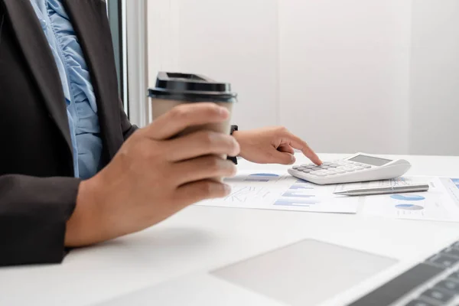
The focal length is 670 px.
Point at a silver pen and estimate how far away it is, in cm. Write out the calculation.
Position in the image: (384, 190)
Opposite edges: (333, 193), (429, 187)
Size in the image = sqrt((429 - 333)**2 + (193 - 187)**2) = 96 px
Real size ~ 12.5 cm
Distance = focal length * real size / size in the image = 670 * 12.5 / 96 = 87.2 cm
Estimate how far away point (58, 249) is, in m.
0.645
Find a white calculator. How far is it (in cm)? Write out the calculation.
Position in the image: (351, 170)
Opposite edges: (290, 173), (409, 167)
Size in the image = sqrt((409 - 290)**2 + (173 - 167)**2) = 119 px
Real size ~ 17.4 cm
Distance = focal length * real size / size in the image = 670 * 17.4 / 119 = 98.0 cm
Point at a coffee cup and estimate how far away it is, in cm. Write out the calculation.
Position in the image: (191, 94)
Opposite edges: (149, 89), (232, 107)
Size in the image = sqrt((232 - 149)**2 + (107 - 89)**2) = 85 px
Real size ~ 7.9 cm
Distance = focal length * real size / size in the image = 670 * 7.9 / 85 = 62.3 cm
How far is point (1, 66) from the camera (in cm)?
82.0
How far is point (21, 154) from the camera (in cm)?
83.8
